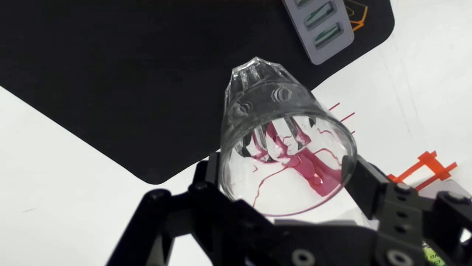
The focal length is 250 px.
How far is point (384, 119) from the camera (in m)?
0.358
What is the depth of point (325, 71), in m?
0.297
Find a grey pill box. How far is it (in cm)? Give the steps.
Location: (318, 16)
Edges: (298, 33), (346, 12)
Size in pixels = √((346 − 298)² + (33 − 12)²) = 52 px
Real size ≈ 5.2 cm
Depth = focal length × real size ÷ size in pixels = 250 × 5.2 ÷ 52 = 25.0 cm
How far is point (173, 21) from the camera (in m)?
0.243
